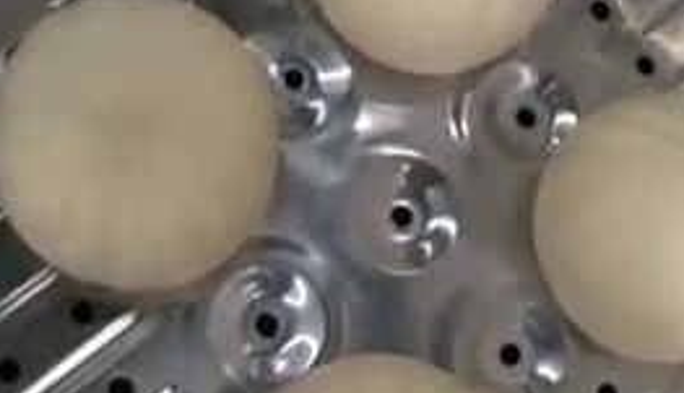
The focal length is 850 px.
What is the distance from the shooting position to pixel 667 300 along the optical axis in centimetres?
22.2

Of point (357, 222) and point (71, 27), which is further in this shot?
point (357, 222)

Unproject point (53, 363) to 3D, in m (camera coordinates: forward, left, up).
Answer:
(0.223, 0.077, -0.044)

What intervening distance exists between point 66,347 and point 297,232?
0.070 metres

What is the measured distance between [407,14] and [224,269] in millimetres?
84

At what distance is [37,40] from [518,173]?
0.137 meters

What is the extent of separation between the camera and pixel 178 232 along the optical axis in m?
0.201

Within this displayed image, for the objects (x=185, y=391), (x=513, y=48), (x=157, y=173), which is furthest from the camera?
(x=513, y=48)

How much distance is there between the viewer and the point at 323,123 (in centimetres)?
24.8

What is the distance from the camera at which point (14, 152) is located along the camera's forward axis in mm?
196

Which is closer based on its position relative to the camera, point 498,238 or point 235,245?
point 235,245

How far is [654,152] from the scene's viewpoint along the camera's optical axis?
22.4 centimetres

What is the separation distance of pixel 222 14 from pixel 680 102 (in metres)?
0.130

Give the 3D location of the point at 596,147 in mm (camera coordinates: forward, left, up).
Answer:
(232, -68, 13)

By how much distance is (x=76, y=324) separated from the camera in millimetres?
227

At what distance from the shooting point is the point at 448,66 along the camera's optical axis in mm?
245

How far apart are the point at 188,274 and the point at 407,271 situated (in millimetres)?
65

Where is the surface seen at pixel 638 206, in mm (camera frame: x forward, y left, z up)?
(222, -77, -3)

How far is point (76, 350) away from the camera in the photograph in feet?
0.736

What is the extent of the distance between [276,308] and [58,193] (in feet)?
0.223

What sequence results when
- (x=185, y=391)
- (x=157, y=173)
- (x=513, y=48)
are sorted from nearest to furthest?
(x=157, y=173), (x=185, y=391), (x=513, y=48)

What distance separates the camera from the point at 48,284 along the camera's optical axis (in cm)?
22.8

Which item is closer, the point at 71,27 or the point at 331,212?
the point at 71,27
